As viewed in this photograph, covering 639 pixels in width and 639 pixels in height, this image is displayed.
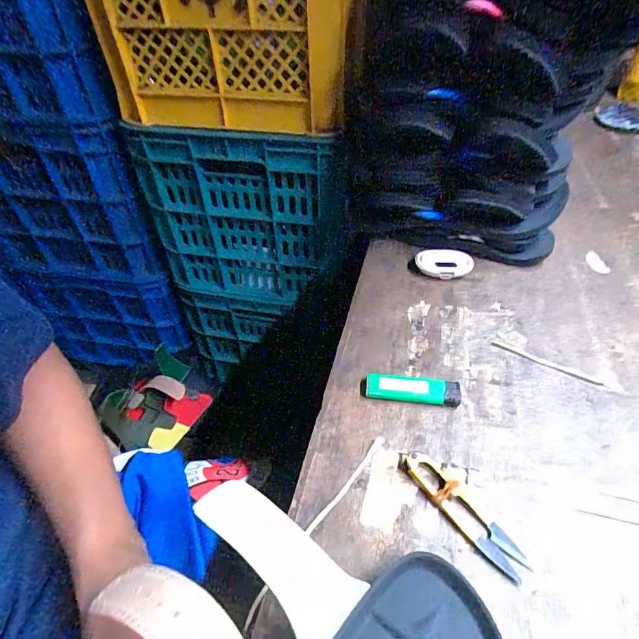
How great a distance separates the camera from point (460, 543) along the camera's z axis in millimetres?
282

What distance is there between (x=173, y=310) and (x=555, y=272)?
674 millimetres

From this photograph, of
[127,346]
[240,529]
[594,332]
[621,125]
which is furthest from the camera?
[127,346]

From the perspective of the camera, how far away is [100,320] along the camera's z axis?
88.7 cm

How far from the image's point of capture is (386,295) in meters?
0.458

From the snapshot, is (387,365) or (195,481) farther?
(195,481)

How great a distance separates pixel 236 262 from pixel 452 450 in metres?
0.503

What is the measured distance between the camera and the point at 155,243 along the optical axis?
0.714m

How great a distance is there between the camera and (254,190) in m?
0.601

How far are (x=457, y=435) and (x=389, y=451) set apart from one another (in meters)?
0.060

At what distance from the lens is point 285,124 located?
519 millimetres

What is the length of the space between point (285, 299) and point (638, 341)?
0.518 m

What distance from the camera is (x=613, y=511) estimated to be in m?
0.294

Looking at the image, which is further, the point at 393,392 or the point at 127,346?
the point at 127,346

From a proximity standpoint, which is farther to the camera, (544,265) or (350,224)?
(350,224)

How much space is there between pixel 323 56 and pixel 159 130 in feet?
0.863

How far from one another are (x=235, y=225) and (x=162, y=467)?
1.247 ft

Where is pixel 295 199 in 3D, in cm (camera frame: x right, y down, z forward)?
(-3.5, -17.7, 60.2)

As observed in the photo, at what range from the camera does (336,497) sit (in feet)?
0.991

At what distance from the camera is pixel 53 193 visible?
2.182ft

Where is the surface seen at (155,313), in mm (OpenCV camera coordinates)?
(-340, -12, 851)

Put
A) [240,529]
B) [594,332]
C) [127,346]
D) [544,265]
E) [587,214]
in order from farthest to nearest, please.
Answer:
[127,346]
[587,214]
[544,265]
[594,332]
[240,529]

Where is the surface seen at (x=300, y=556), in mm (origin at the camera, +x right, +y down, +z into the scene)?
(-10, 124, 215)
